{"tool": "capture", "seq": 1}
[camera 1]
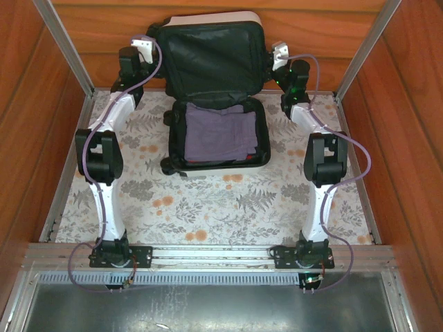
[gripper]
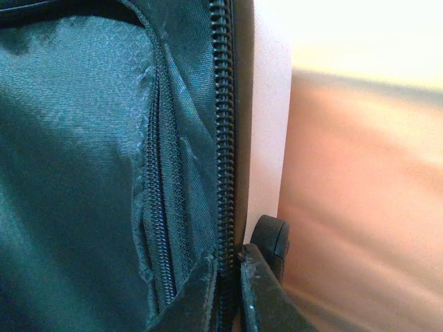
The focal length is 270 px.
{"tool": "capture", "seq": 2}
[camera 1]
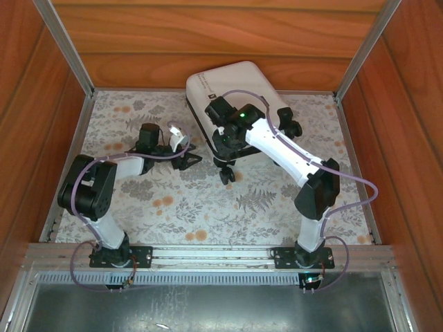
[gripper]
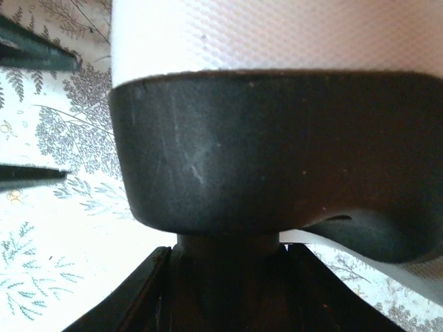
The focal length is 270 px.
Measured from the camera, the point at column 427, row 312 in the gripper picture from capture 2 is 30.5 cm away.
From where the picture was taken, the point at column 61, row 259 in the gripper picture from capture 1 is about 18.6 cm away.
